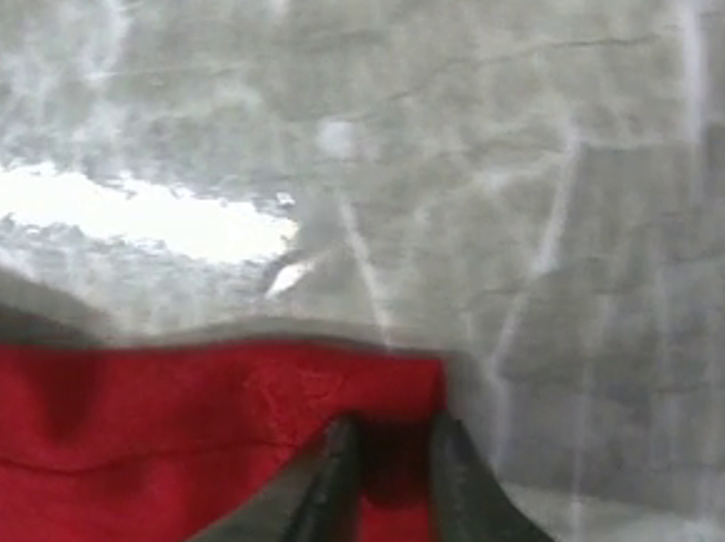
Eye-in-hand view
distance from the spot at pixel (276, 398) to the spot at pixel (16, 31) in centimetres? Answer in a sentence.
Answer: The spot at pixel (276, 398) and the spot at pixel (16, 31) are 6.4 centimetres apart.
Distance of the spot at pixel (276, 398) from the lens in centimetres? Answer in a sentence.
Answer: The depth of the spot at pixel (276, 398) is 15.1 centimetres.
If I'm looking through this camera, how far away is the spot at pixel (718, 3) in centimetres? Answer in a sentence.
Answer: In camera coordinates, the spot at pixel (718, 3) has a depth of 11.5 centimetres.
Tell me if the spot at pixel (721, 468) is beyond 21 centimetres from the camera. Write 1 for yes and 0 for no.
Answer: 0
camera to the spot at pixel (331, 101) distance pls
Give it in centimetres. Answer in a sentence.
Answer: From the viewpoint of this photo, the spot at pixel (331, 101) is 13.3 centimetres away.
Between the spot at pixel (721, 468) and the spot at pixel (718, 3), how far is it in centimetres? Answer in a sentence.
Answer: Taking depth into account, the spot at pixel (718, 3) and the spot at pixel (721, 468) are 6.6 centimetres apart.
